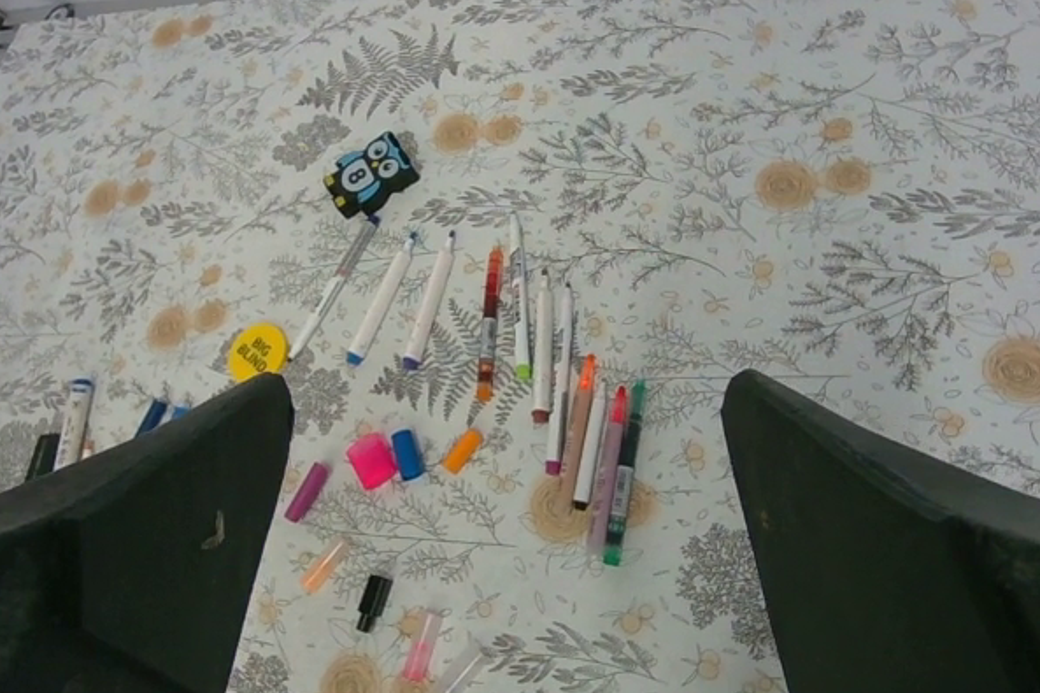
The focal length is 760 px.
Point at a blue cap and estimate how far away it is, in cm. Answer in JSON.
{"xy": [407, 451], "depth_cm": 50.7}
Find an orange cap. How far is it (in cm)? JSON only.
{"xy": [469, 441], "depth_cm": 50.3}
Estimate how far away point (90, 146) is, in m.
0.756
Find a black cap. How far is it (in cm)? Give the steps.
Location: (376, 590)
Endpoints: (363, 630), (381, 576)
Span in the image = √((381 − 363)² + (630 − 576)²) = 57 px
Real span ≈ 3.4 cm
Depth = focal length × real span / span in the image = 760 × 3.4 / 57 = 45.3 cm
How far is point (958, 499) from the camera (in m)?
0.083
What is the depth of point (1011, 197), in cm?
47.4
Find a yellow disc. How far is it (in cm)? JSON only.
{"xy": [258, 350], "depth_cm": 58.5}
